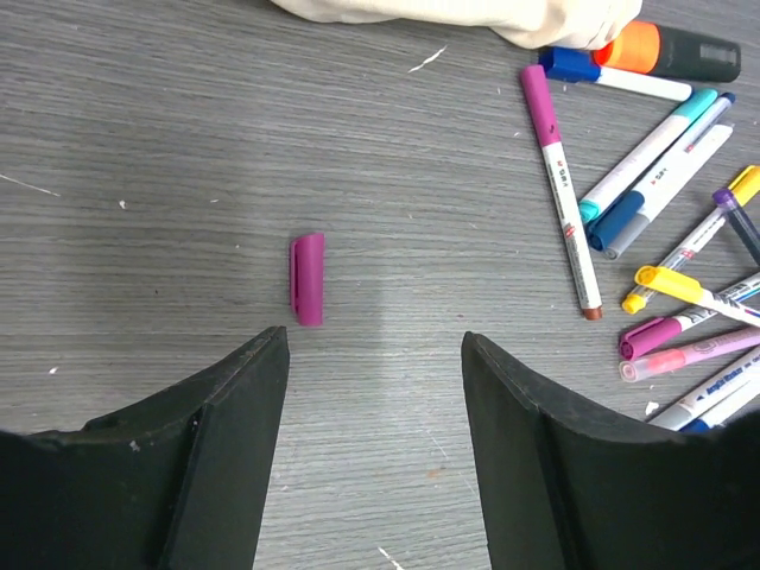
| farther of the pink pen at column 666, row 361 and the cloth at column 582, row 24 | the pink pen |
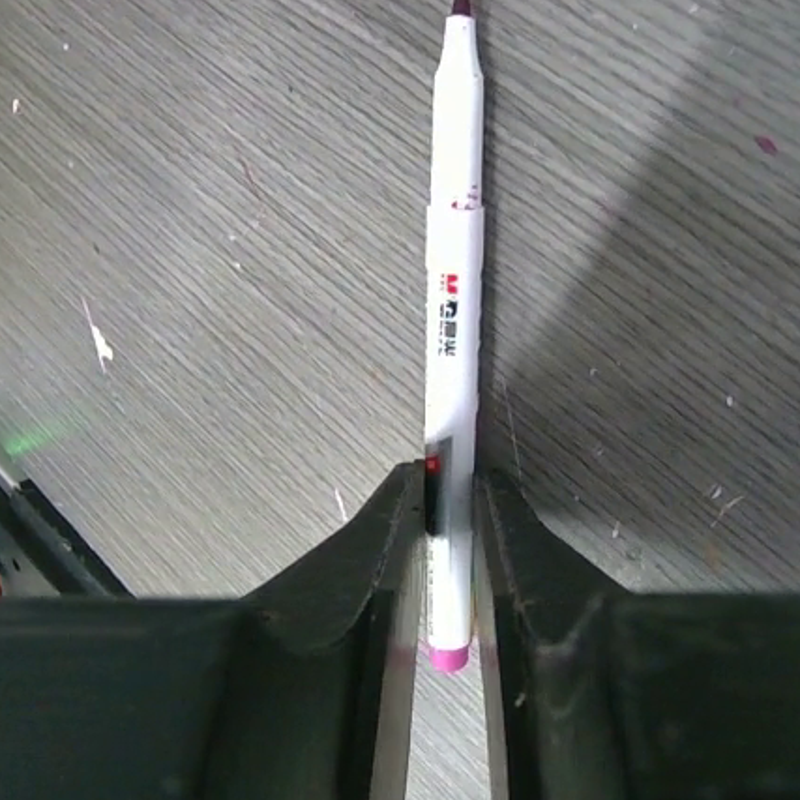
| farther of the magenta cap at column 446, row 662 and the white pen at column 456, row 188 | the magenta cap |
